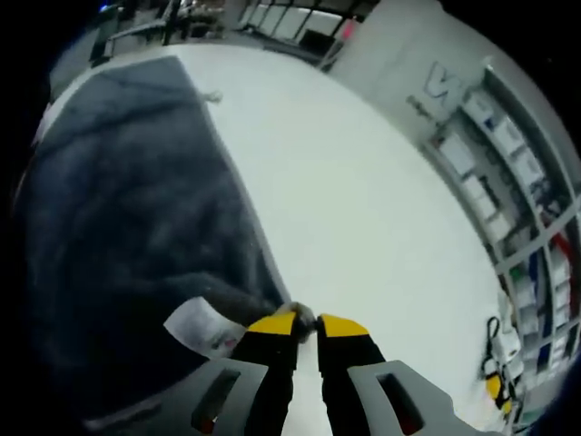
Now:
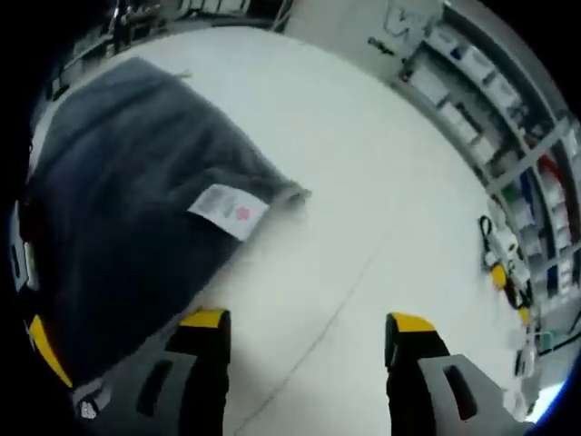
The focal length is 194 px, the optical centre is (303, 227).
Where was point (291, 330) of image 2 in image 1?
out of view
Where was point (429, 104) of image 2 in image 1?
[455, 175]
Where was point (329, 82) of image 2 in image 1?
[367, 146]
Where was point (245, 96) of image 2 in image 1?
[270, 151]
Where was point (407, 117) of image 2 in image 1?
[437, 199]
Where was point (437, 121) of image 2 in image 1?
[458, 192]
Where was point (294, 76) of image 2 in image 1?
[332, 133]
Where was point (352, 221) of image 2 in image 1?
hidden
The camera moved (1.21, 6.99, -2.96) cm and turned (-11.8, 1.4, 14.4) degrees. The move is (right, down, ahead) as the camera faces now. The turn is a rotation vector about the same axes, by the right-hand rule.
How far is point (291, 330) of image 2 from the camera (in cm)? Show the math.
In image 1: out of view, so can't triangulate
Depth by eye ≈ 12.5 cm
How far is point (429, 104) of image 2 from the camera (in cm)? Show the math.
In image 1: (455, 175)
Lens distortion: too large to triangulate
Depth by eye ≈ 122.5 cm
